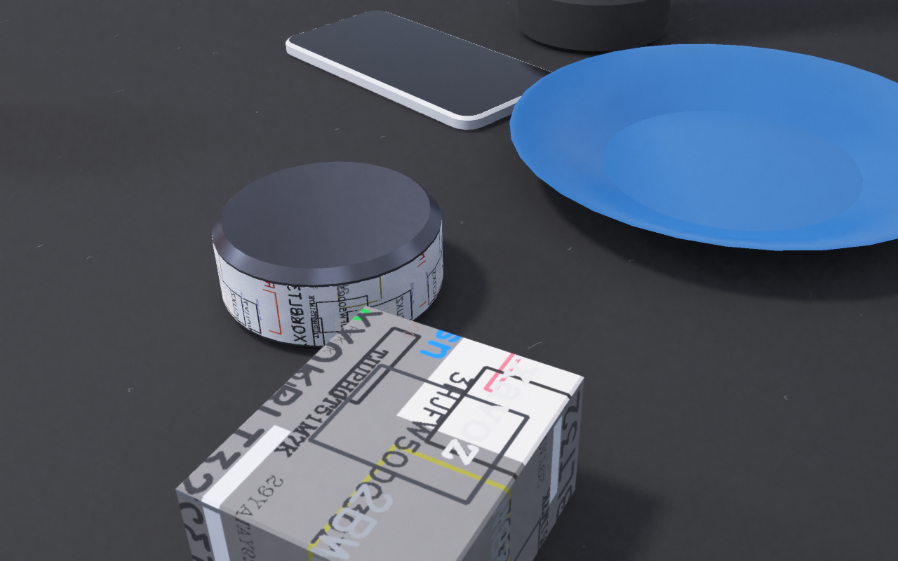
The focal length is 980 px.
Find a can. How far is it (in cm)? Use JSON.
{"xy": [327, 250], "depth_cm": 34.1}
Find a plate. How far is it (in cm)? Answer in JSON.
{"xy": [720, 144], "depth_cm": 46.9}
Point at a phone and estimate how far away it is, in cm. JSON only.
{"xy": [419, 67], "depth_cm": 54.2}
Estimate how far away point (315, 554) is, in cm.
22.0
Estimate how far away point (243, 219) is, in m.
0.36
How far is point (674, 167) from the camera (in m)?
0.45
